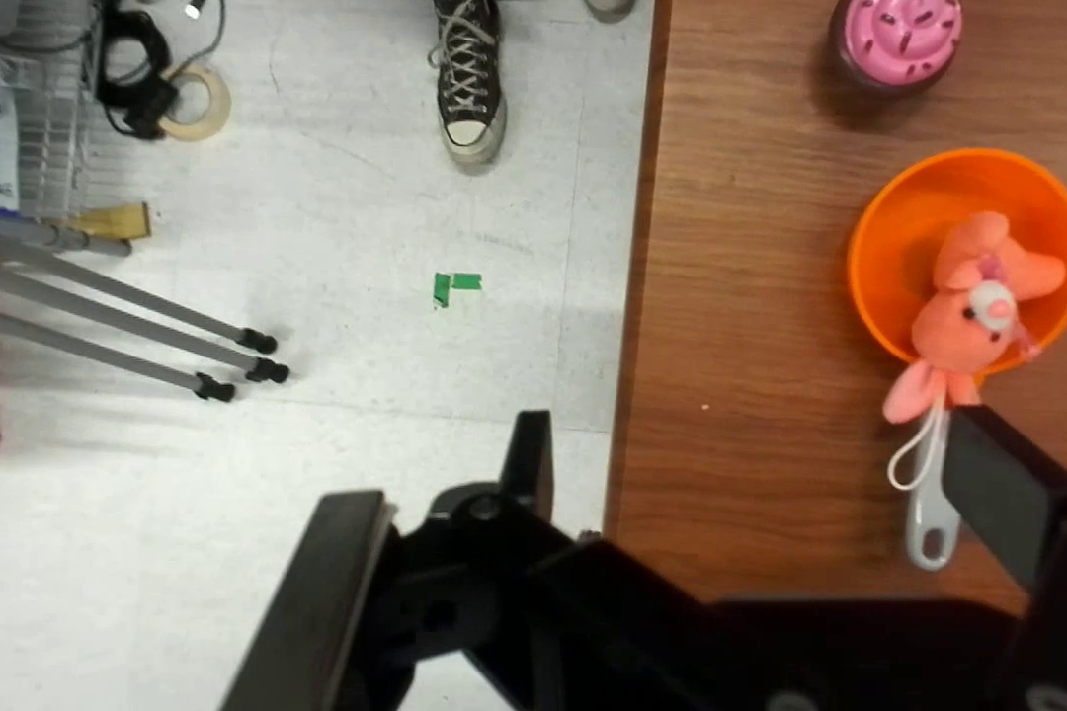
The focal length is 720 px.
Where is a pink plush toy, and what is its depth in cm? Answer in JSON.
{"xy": [948, 331], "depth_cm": 27.4}
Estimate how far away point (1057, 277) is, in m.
0.291
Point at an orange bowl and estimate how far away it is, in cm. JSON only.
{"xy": [908, 232], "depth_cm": 31.1}
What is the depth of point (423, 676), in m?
1.098
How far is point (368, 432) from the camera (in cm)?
109.6
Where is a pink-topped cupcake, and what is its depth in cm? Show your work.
Location: (900, 39)
Opposite edges: (836, 45), (956, 45)
Apparent size = 956 - 836 = 120 px
Actual size ≈ 4.4 cm
Depth = focal length · actual size / apparent size = 720 · 4.4 / 120 = 26.4 cm
